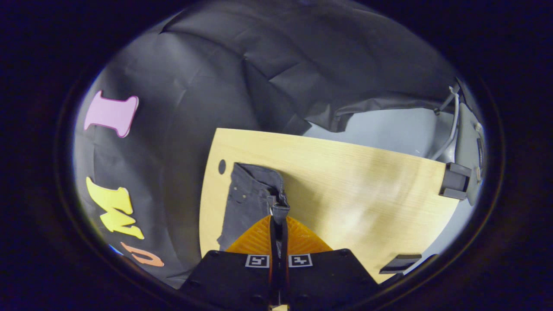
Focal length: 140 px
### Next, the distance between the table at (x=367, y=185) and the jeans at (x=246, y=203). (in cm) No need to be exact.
about 27 cm

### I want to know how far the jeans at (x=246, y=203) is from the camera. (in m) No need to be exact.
about 0.33 m

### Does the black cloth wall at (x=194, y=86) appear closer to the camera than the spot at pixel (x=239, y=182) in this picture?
no

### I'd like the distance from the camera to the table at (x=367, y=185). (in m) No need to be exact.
about 0.18 m

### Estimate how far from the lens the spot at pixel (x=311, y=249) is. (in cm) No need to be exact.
about 7 cm

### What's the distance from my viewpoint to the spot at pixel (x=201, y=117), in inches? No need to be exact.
about 21 in

